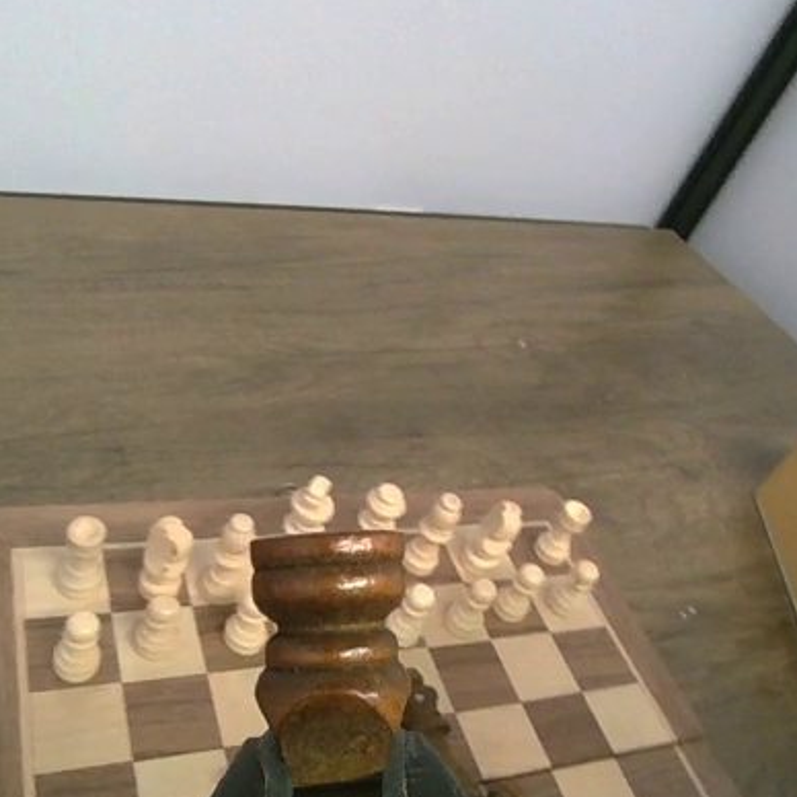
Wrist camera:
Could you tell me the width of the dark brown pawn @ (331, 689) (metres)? ~0.013 metres
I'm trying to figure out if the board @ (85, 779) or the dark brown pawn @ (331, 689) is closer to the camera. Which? the dark brown pawn
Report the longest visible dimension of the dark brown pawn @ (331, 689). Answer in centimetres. ~2.6 centimetres
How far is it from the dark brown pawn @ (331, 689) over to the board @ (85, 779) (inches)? ~8.1 inches
